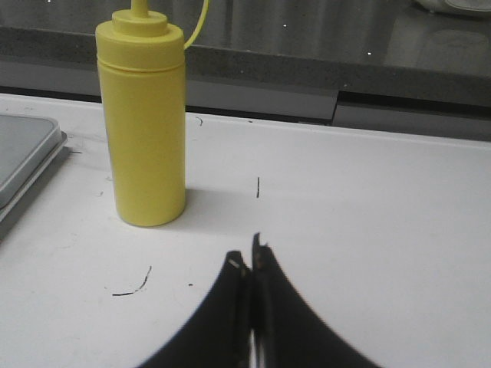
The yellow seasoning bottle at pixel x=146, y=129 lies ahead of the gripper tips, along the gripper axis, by 17.5 centimetres.
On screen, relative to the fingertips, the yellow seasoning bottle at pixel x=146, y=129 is higher.
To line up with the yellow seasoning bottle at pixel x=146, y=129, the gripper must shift left.
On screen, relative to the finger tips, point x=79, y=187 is higher.
